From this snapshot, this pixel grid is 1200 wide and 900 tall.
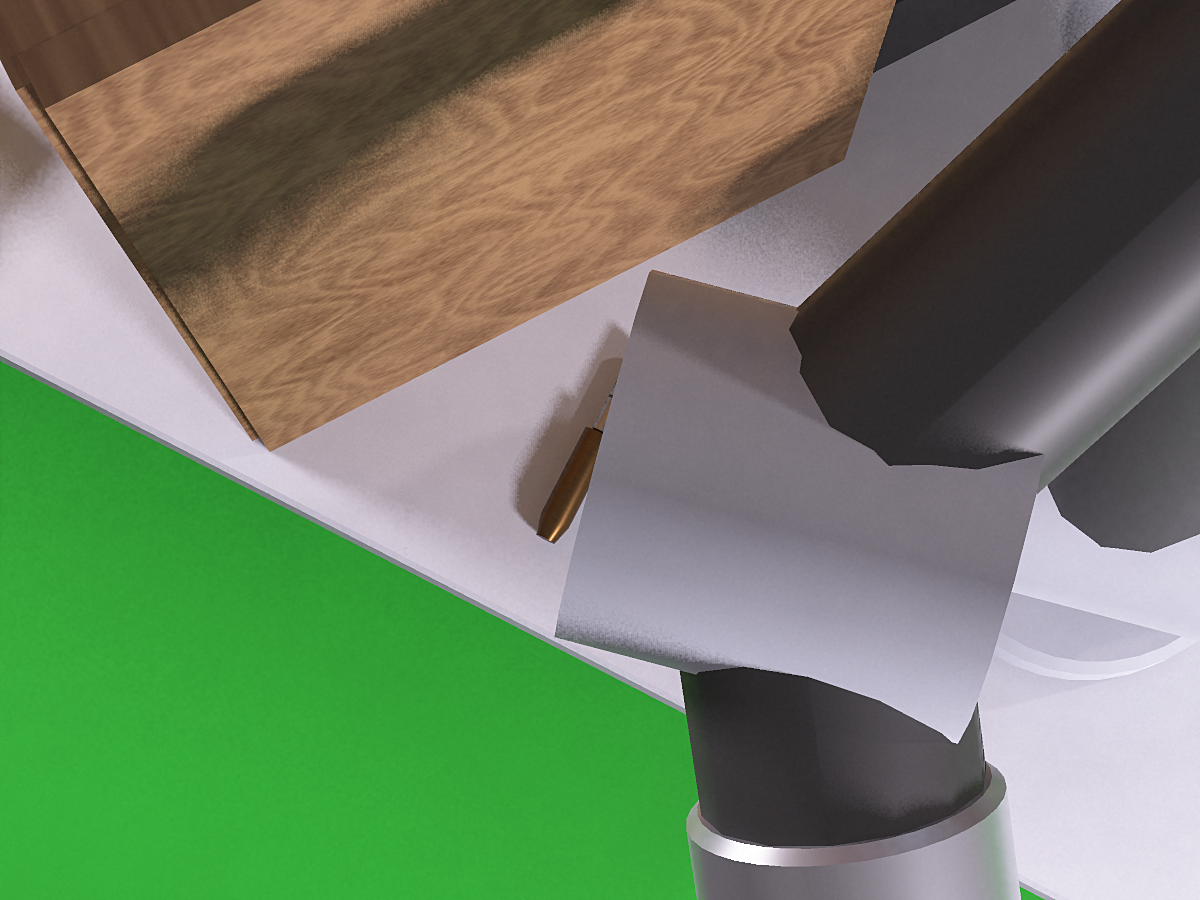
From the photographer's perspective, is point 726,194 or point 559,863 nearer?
point 726,194

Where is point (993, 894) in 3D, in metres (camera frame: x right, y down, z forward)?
(0.090, 0.101, 0.893)

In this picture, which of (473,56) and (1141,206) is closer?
(1141,206)

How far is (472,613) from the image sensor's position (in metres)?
1.946

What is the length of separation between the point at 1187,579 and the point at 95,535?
2.886ft

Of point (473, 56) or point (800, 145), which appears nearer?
point (473, 56)

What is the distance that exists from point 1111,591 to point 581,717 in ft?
2.532

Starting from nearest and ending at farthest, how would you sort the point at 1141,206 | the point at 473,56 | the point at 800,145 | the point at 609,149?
1. the point at 1141,206
2. the point at 473,56
3. the point at 609,149
4. the point at 800,145

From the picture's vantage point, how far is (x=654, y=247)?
1.309 metres

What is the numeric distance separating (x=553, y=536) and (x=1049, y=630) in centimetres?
16.7

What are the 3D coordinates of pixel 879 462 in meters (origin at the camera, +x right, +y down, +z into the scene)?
(0.061, 0.003, 0.850)

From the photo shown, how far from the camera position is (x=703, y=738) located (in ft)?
2.928

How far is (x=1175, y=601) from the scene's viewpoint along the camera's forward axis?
1.189m

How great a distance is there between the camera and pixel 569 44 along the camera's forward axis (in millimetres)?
953

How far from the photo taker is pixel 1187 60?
819 millimetres

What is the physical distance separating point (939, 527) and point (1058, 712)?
1.549ft

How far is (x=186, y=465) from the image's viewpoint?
195.5 centimetres

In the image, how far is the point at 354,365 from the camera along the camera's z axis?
48.75 inches

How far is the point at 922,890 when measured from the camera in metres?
0.880

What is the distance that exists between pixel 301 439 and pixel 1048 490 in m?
0.276

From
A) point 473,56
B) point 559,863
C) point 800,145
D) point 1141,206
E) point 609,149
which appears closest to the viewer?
point 1141,206

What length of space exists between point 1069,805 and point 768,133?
0.258m

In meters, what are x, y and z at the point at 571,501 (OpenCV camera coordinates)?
(-0.009, 0.017, 1.307)
